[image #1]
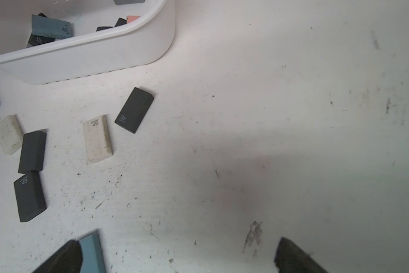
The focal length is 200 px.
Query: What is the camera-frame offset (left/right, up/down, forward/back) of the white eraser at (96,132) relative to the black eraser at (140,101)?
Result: 48mm to the left; 33mm down; 2mm back
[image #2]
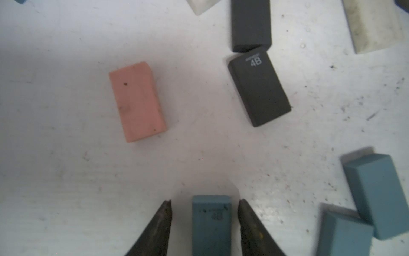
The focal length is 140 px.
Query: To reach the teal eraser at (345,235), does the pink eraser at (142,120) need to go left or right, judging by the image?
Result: right
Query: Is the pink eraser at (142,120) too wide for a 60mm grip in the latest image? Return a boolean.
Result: false
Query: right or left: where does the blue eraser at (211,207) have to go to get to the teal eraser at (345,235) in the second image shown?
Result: right
